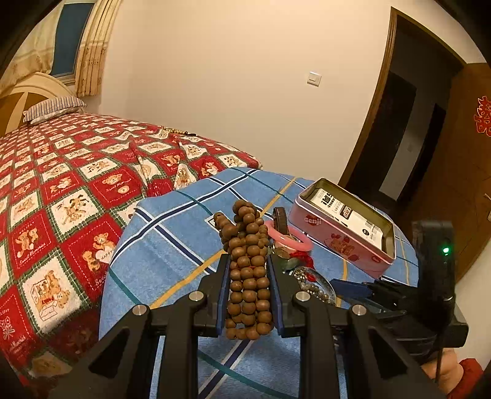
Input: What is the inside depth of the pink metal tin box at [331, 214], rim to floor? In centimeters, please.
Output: 3.7
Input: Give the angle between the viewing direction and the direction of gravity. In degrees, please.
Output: 59
